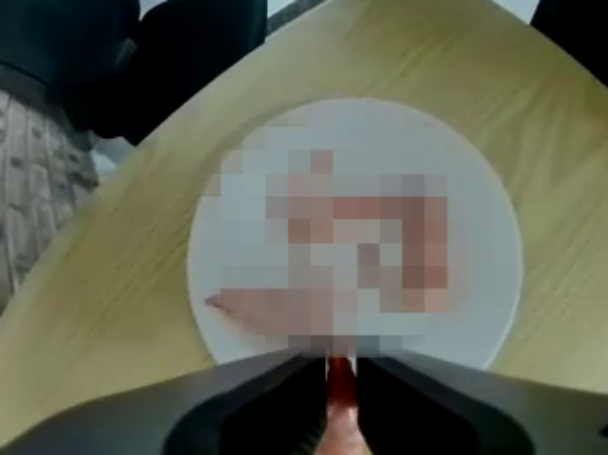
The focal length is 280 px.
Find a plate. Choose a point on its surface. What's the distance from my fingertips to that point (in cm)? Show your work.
Where the fingertips would meet: at (357, 336), depth ≈ 11.0 cm
Plate: at (483, 218), depth ≈ 12.0 cm
Ahead = object depth - fingertip depth = 12.0 - 11.0 = 1.0 cm
Right of the fingertips ≈ 5.8 cm
Down from the fingertips ≈ -4.8 cm
Straight-line distance = √(ahead² + right² + down²) = √(1.0² + 5.8² + (-4.8)²) = 7.6 cm
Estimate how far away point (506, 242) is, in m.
0.115
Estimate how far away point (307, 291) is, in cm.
12.4
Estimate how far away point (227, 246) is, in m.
0.130
